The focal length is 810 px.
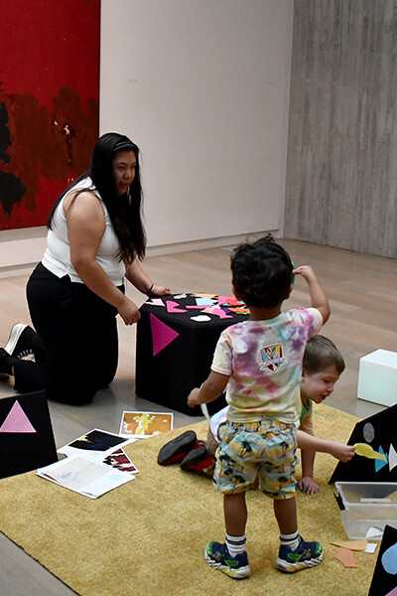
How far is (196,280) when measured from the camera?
5.29m

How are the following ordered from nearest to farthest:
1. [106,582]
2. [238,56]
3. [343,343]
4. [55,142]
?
[106,582]
[343,343]
[55,142]
[238,56]

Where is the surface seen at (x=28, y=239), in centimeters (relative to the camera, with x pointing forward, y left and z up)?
(530, 112, 38)

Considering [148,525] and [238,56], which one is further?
[238,56]

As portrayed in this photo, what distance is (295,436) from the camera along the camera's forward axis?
198 cm

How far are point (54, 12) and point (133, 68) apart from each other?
0.74 metres

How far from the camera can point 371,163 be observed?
621cm

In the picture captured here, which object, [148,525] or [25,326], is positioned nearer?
[148,525]

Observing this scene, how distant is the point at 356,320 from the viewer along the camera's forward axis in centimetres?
447

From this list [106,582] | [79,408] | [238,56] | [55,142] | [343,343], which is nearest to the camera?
[106,582]

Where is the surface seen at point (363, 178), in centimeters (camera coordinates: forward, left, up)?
(628, -128, 93)

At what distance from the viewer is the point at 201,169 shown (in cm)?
621

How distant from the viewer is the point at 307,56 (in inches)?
255

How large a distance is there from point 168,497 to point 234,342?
760 millimetres

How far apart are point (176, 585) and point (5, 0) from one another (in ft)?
12.7

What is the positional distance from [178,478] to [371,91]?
433 centimetres

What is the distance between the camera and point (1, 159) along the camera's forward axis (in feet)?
16.3

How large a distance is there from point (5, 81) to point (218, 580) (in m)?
3.71

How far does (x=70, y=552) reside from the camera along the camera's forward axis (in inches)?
84.3

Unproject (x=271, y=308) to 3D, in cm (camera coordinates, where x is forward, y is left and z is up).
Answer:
(192, -17, -2)

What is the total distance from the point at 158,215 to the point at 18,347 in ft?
8.83

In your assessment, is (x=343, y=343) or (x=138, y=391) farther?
(x=343, y=343)

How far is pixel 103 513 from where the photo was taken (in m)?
2.35
